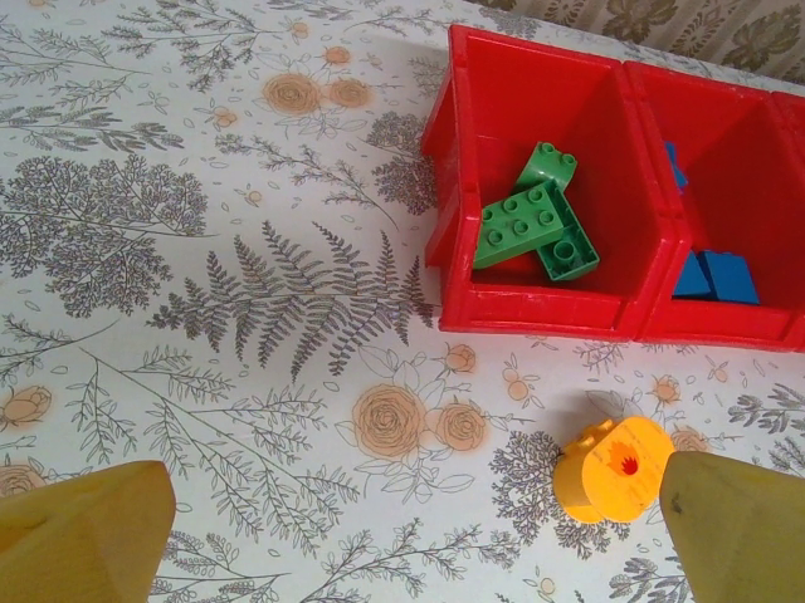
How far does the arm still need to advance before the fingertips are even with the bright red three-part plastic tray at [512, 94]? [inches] Around 11.4 inches.
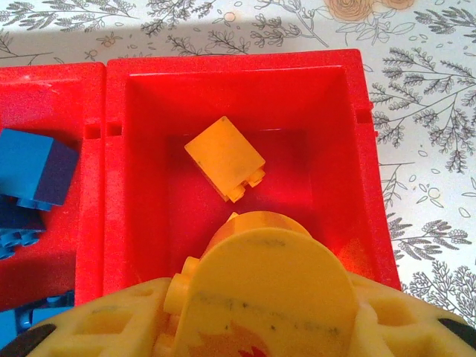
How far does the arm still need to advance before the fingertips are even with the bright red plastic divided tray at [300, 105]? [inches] Around 4.1 inches.
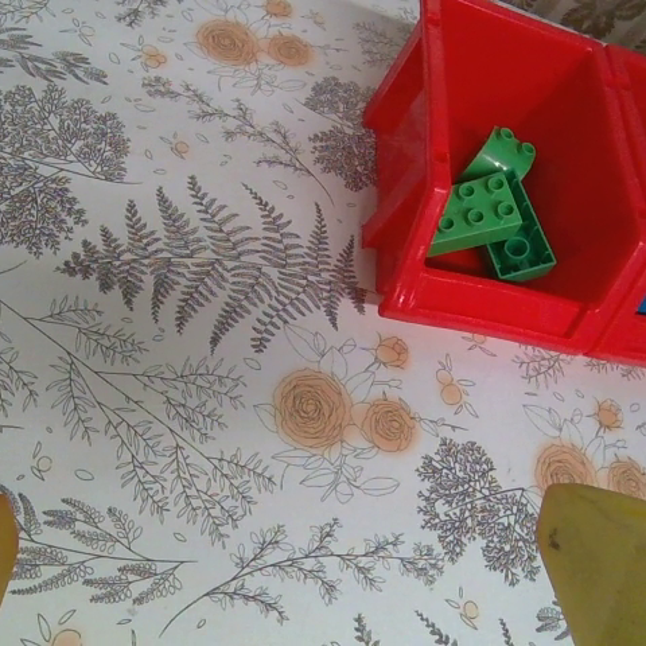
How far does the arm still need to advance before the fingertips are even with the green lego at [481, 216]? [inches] Around 8.2 inches.
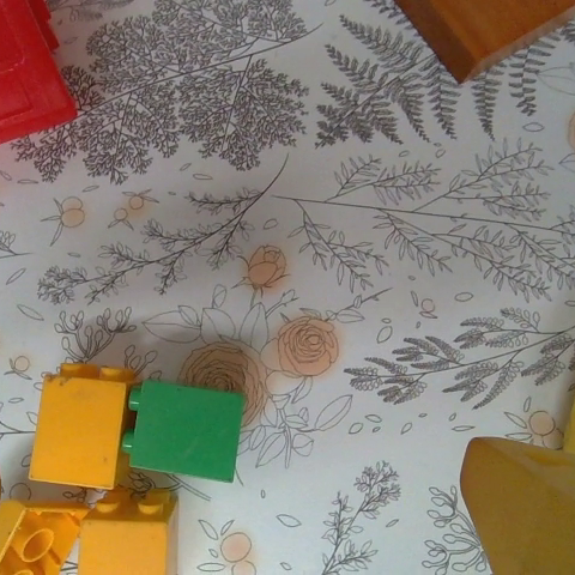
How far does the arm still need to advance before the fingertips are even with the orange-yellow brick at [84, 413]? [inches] Around 2.7 inches.
